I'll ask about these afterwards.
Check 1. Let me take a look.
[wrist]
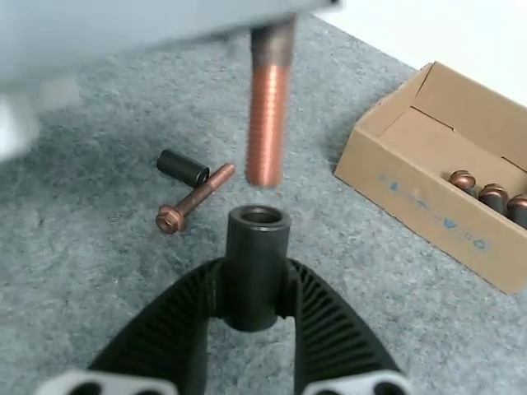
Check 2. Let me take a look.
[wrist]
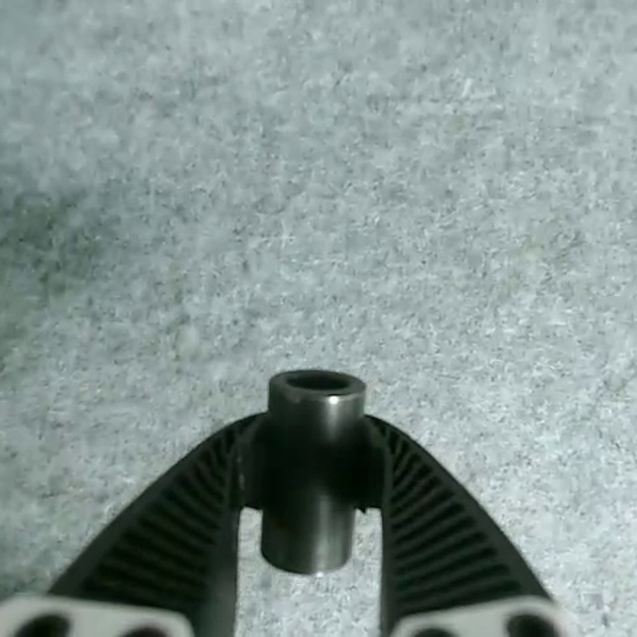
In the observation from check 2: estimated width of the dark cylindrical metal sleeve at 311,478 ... 1.8 cm
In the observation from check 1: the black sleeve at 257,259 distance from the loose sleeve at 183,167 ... 16.8 cm
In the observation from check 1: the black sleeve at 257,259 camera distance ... 10.9 cm
